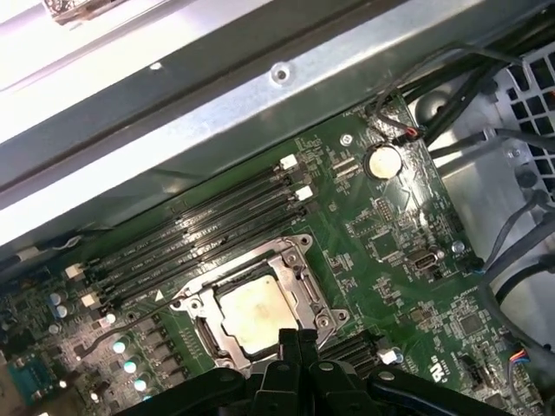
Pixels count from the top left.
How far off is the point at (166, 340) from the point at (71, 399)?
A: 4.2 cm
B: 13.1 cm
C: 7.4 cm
C
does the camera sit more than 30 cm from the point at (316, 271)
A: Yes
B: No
B
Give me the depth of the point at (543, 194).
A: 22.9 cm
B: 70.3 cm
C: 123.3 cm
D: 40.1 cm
A
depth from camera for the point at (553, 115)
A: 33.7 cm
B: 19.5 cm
B
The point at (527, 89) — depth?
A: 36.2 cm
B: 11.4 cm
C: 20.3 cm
C
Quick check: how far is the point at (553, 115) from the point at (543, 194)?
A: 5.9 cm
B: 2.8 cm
A
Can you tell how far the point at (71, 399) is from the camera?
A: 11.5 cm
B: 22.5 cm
B
